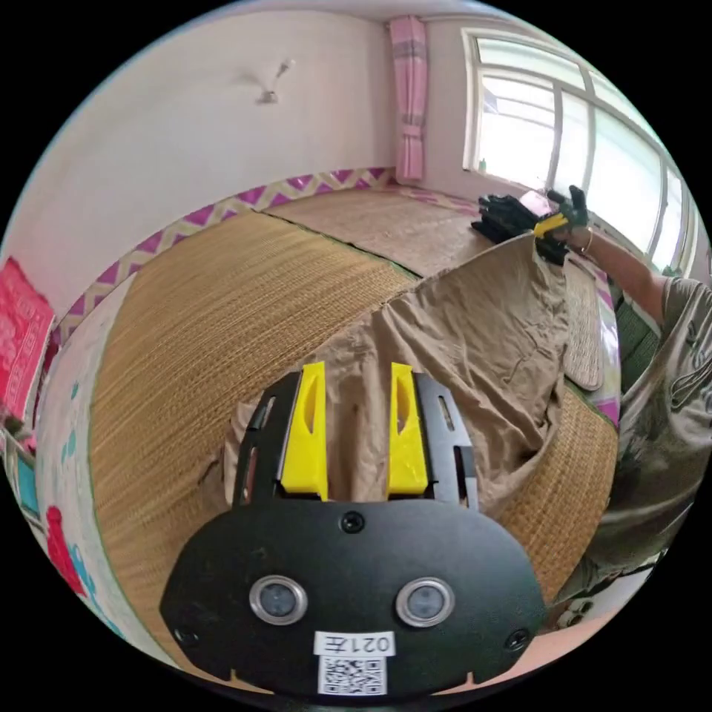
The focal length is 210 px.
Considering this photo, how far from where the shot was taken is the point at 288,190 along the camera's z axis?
181.3cm

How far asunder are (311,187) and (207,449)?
9.173 ft

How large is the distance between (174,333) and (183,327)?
1.61 inches

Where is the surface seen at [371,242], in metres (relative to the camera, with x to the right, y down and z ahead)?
(0.061, -0.566, 0.888)

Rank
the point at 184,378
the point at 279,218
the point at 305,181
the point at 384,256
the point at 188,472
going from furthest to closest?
the point at 305,181, the point at 279,218, the point at 384,256, the point at 184,378, the point at 188,472

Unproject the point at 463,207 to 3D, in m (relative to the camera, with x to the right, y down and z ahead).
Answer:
(1.048, -1.554, 1.580)

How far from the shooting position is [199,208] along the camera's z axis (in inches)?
53.35

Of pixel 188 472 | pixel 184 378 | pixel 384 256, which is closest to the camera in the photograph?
pixel 188 472

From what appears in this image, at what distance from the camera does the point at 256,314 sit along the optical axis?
1.929 ft

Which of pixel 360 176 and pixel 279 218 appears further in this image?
pixel 360 176

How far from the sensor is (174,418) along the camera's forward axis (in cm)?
38.5

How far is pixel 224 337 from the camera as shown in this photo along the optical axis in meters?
0.535

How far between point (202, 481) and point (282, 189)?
8.809 ft

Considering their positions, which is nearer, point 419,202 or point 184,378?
point 184,378

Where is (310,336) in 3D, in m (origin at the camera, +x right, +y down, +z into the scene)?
(-0.121, -0.068, 0.518)

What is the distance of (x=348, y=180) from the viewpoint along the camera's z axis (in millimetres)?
2137

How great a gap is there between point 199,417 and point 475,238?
1492mm

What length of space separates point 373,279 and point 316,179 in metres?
2.364

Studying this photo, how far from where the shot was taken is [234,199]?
1524 millimetres

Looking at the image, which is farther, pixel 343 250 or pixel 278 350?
pixel 343 250

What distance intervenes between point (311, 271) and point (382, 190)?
2.247 meters

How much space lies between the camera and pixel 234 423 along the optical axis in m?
0.355

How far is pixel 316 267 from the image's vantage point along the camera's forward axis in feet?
2.439
